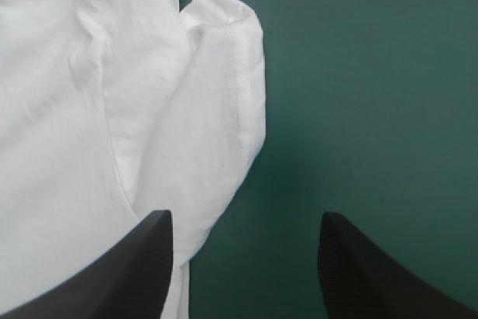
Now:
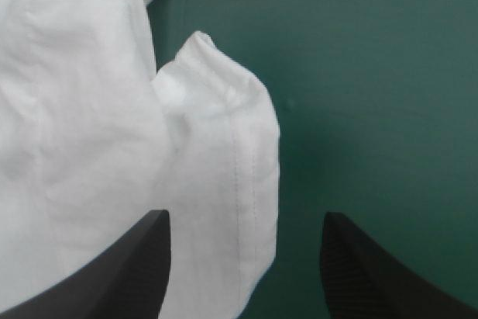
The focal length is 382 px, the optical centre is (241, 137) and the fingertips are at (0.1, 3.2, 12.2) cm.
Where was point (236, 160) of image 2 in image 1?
[234, 53]
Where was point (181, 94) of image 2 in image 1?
[196, 24]
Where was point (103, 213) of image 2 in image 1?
[144, 107]
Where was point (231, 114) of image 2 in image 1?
[230, 24]
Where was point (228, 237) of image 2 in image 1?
[231, 113]
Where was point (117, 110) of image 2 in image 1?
[156, 24]
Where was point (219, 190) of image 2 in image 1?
[224, 76]
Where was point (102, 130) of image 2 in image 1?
[146, 39]
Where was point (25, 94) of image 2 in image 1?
[94, 21]
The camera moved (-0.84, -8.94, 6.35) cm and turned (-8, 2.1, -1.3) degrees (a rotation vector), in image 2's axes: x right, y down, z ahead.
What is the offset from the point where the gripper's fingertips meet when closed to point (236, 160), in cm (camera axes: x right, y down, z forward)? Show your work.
Same point in image 1: (234, 53)
Lens distortion: small
Corrected for the turn = (234, 53) rotated by (8, -2.1, 1.3) degrees = (222, -6)
Disparity in y = -6 − 160 = -166 px
Pixels from centre = -6 − 137 = -143 px
Depth = (focal length × move down − pixels from centre × move ahead) ÷ disparity = (382 × (-8.94) − (-143) × 6.35) ÷ (-166) = (-3415.08 − (-908.05)) ÷ (-166) = -2507.03 ÷ (-166) = 15.1 cm
Right of the camera = (x − centre x) × depth ÷ focal length = (236 − 241) × 15.1 ÷ 382 = -0.2 cm
Down from the camera = (y − centre y) × depth ÷ focal length = (160 − 137) × 15.1 ÷ 382 = 0.9 cm
Offset = (right, down, depth) − fingertips = (-0.2, 0.9, 15.1) − (0.1, 3.2, 12.2) = (-0.3, -2.3, 2.9) cm
Between the fingers? no
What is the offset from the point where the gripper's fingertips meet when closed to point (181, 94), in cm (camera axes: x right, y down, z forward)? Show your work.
Same point in image 1: (196, 24)
Lens distortion: small
Corrected for the turn = (196, 24) rotated by (8, -2.1, 1.3) degrees = (182, -39)
Disparity in y = -39 − 94 = -133 px
Pixels from centre = -39 − 137 = -176 px
Depth = (focal length × move down − pixels from centre × move ahead) ÷ disparity = (382 × (-8.94) − (-176) × 6.35) ÷ (-133) = (-3415.08 − (-1117.6)) ÷ (-133) = -2297.48 ÷ (-133) = 17.3 cm
Right of the camera = (x − centre x) × depth ÷ focal length = (181 − 241) × 17.3 ÷ 382 = -2.7 cm
Down from the camera = (y − centre y) × depth ÷ focal length = (94 − 137) × 17.3 ÷ 382 = -1.9 cm
Offset = (right, down, depth) − fingertips = (-2.7, -1.9, 17.3) − (0.1, 3.2, 12.2) = (-2.8, -5.1, 5.1) cm
Between the fingers? no
